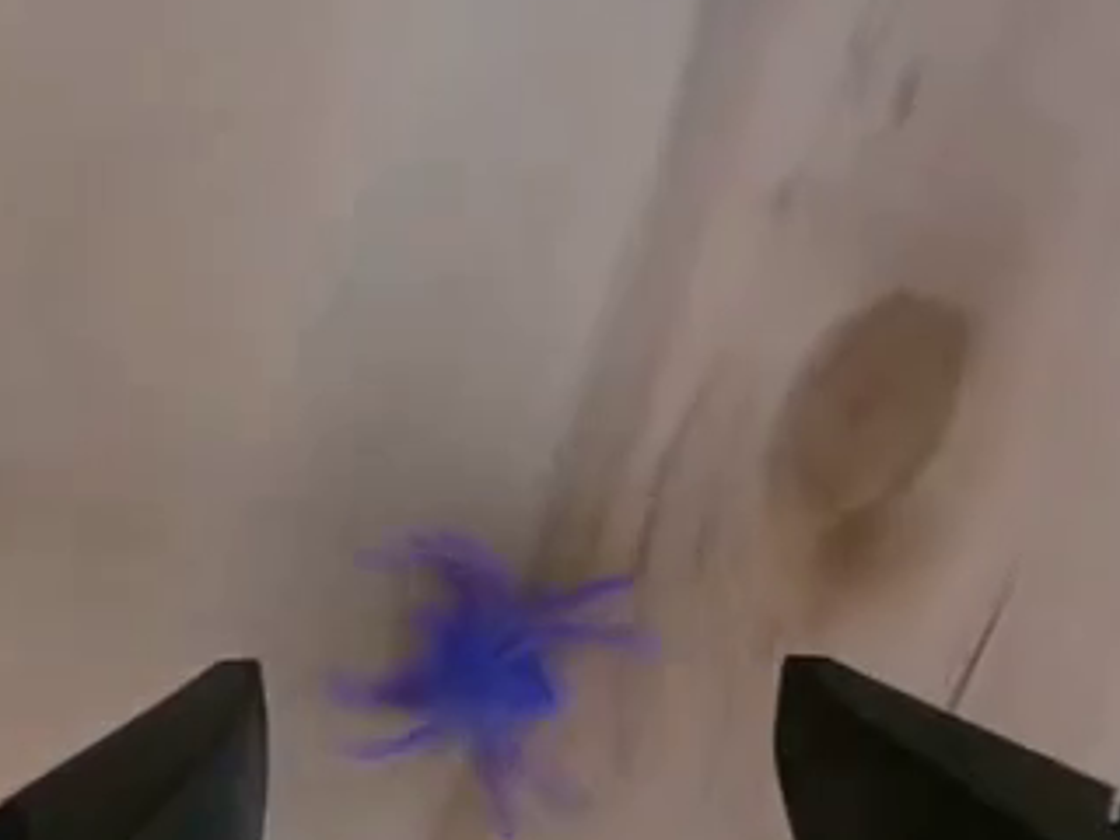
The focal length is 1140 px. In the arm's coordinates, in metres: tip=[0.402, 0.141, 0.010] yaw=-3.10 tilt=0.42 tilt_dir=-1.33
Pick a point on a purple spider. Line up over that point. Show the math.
Purple spider: at (474, 684)
Spot straight below the gripper: (540, 686)
Gap right in the picture ≈ -0.007 m
Gap up in the picture ≈ 0.000 m
Picture right, in the arm's axes = (cos(yaw), sin(yaw)) = (cos(-3.10), sin(-3.10)) = (-0.999, -0.042)
Picture up, in the arm's axes = (-sin(yaw), cos(yaw)) = (0.042, -0.999)
Move = gap right · picture right + gap up · picture up = -0.007 · (-0.999, -0.042) + 0.000 · (0.042, -0.999) = (0.007, 0.000) m
Goal = tip + move = (0.402, 0.141) + (0.007, 0.000) = (0.409, 0.141) m
Distance to move = √(0.007² + 0.000²) = 0.007 m
Lined up to begin with (within 0.02 m)? 0.007 < 0.02, so yes
